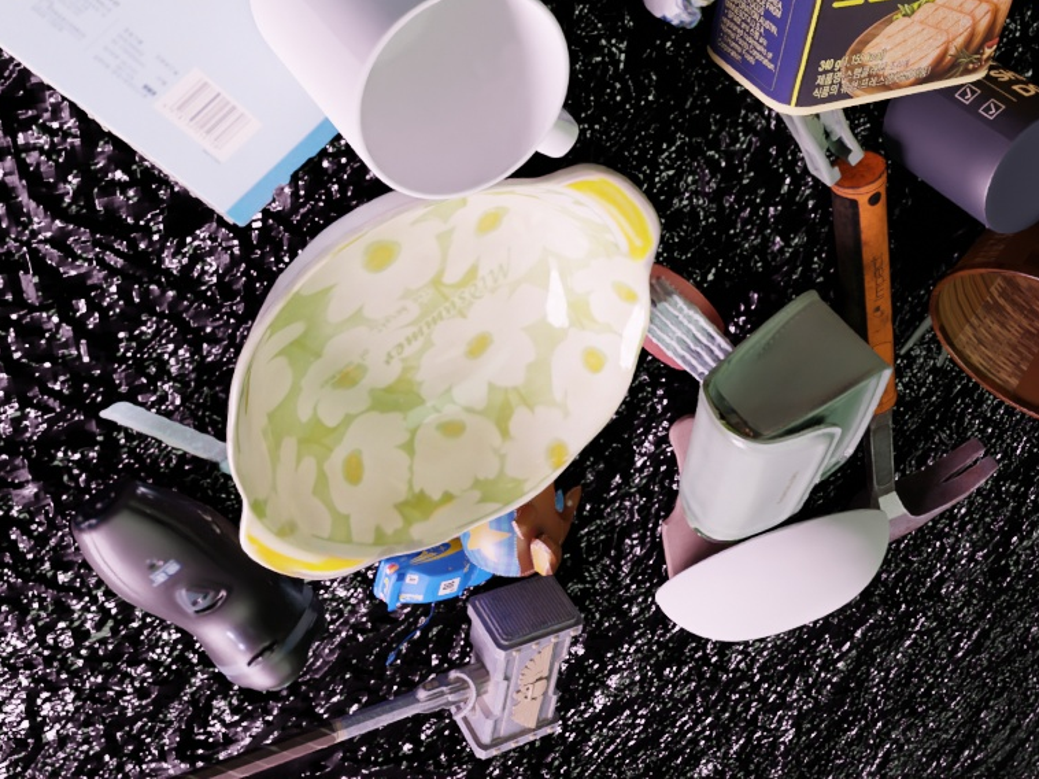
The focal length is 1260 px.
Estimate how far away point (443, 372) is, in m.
0.506
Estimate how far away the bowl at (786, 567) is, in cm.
75.8
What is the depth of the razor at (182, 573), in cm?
54.1
